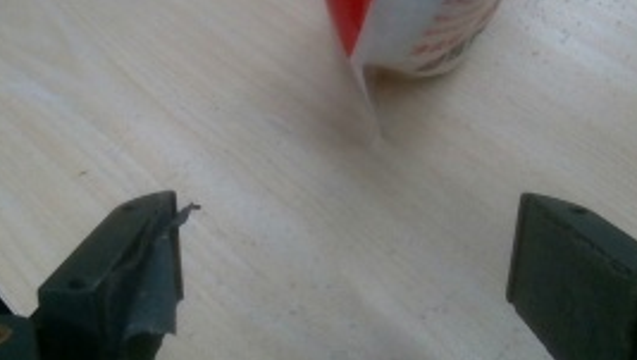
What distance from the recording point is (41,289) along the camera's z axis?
0.064 meters

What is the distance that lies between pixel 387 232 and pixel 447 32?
0.058 metres

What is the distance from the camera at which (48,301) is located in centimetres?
6.3

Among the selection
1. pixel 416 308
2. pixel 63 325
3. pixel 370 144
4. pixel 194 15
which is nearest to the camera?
pixel 63 325

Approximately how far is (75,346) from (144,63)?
0.137 m

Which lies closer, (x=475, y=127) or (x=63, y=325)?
(x=63, y=325)

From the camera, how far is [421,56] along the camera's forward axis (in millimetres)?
148

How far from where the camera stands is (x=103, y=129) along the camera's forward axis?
0.546 ft

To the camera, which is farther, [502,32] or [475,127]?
[502,32]

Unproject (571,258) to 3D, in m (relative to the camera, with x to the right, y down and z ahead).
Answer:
(0.039, 0.012, 0.082)

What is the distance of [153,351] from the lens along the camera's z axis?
0.081m

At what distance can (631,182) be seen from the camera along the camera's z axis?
0.169m

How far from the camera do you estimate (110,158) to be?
0.527ft

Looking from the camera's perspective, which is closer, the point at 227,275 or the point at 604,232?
the point at 604,232

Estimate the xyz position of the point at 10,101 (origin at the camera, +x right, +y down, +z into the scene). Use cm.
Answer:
(-10.4, -2.7, 17.1)

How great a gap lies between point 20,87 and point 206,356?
115mm

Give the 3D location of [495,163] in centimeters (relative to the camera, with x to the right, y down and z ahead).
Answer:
(5.7, -0.5, 16.9)

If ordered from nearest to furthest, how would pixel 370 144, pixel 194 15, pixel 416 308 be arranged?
pixel 416 308
pixel 370 144
pixel 194 15

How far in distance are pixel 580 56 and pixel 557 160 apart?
5.2 centimetres

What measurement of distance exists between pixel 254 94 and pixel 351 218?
2.23 inches

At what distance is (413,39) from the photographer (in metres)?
0.136

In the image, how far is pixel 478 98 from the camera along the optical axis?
0.601ft

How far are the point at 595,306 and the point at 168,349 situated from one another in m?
0.099
